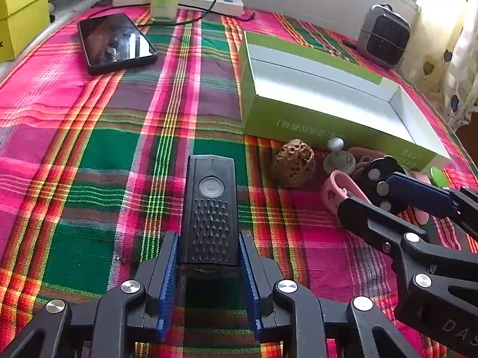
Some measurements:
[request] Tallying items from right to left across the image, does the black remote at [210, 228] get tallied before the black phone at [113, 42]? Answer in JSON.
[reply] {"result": "yes"}
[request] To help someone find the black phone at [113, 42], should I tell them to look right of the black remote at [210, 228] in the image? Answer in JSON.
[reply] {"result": "no"}
